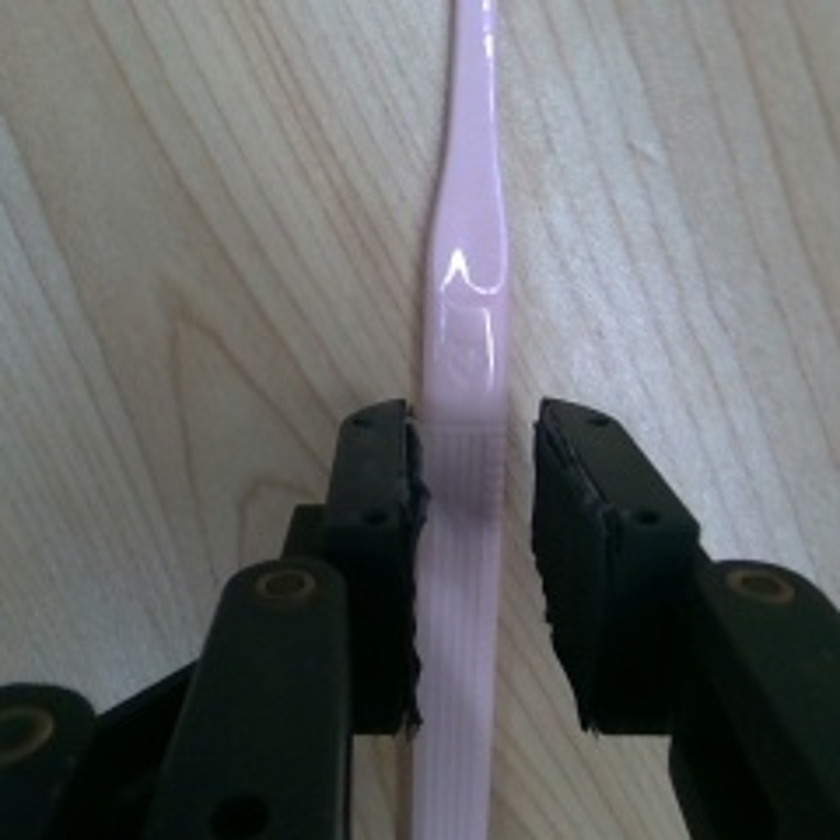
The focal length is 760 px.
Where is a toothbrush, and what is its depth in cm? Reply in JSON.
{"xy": [463, 379], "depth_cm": 11.7}
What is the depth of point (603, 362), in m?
0.119
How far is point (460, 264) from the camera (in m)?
0.115
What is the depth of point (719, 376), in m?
0.121
